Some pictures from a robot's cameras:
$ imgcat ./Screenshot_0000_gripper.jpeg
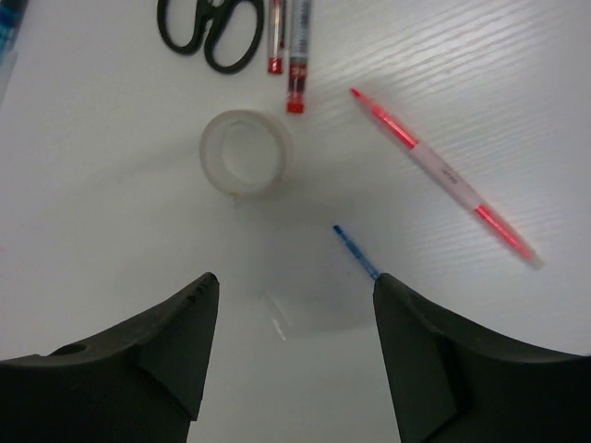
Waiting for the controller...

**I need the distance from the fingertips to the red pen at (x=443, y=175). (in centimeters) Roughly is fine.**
10 centimeters

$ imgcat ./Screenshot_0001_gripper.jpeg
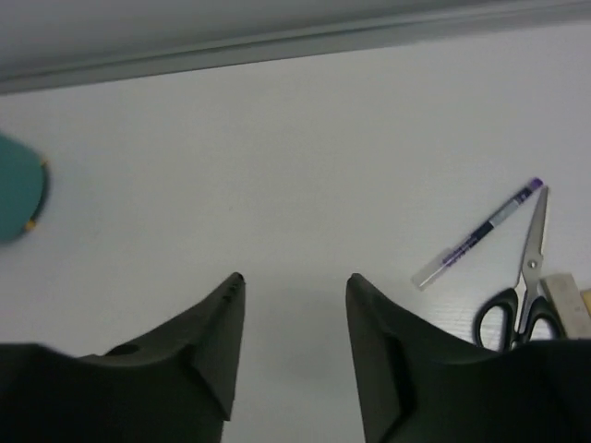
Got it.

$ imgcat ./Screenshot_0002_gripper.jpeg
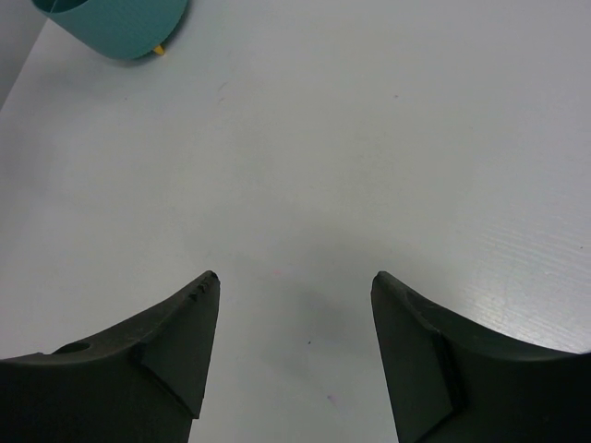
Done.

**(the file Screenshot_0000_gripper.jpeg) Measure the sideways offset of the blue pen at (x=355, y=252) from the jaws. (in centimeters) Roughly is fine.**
right: 4 centimeters

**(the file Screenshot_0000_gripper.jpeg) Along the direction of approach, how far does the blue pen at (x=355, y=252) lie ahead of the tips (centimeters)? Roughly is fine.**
5 centimeters

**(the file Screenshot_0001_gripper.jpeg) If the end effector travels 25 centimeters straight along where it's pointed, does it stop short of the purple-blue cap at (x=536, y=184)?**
no

